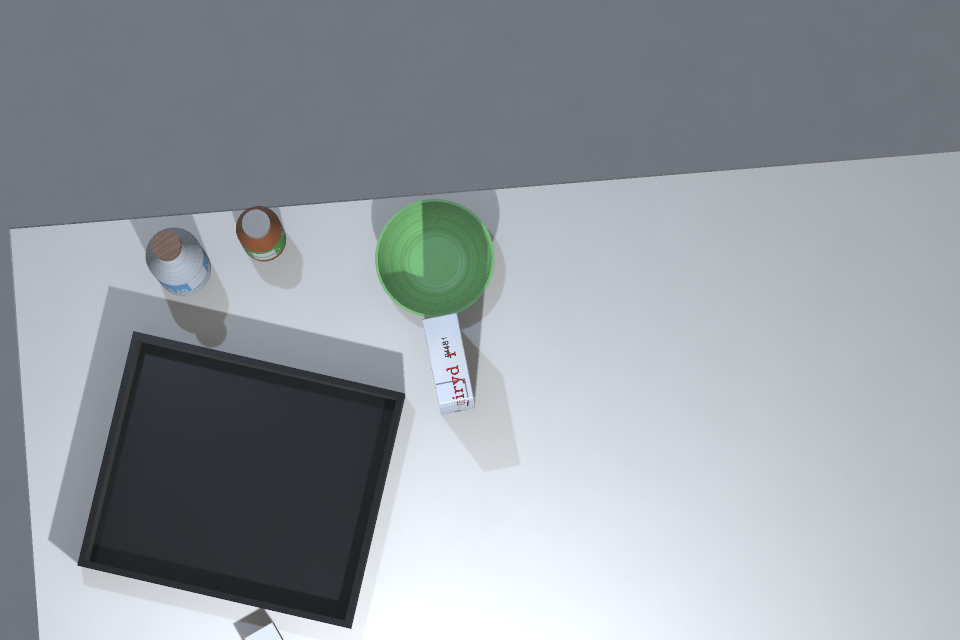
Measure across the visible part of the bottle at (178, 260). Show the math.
True span ~ 5.8 cm
Opposite edges: (157, 279), (199, 244)
Span in pixels = sqrt((199 - 157)**2 + (279 - 244)**2) = 55 px
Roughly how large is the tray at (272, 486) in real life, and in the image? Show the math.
True span ~ 30.4 cm
Opposite edges: (105, 448), (378, 511)
Span in pixels = sqrt((378 - 105)**2 + (511 - 448)**2) = 280 px
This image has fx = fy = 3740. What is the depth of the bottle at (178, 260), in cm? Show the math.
Depth = focal length * true span / span in pixels = 3740 * 5.8 / 55 = 394.4 cm
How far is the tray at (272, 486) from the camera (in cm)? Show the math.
Depth = focal length * true span / span in pixels = 3740 * 30.4 / 280 = 406.1 cm
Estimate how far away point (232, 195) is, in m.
5.038
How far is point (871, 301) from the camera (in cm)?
411.8
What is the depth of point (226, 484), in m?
4.098
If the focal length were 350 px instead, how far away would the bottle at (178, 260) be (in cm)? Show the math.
Depth = focal length * true span / span in pixels = 350 * 5.8 / 55 = 36.9 cm
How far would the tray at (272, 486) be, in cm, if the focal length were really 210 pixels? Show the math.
Depth = focal length * true span / span in pixels = 210 * 30.4 / 280 = 22.8 cm
